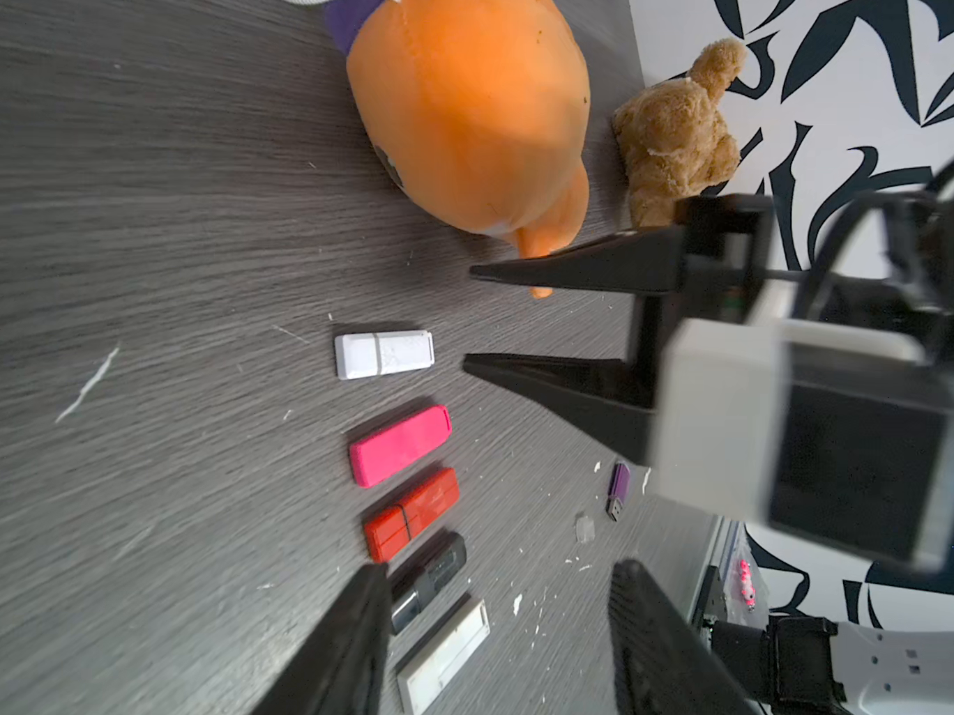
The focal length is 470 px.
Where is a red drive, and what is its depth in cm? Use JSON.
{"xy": [421, 506], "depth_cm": 22.2}
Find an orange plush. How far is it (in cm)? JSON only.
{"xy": [463, 59], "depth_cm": 17.4}
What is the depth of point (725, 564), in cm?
63.6
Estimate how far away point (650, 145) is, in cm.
43.7
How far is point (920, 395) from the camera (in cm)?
7.5
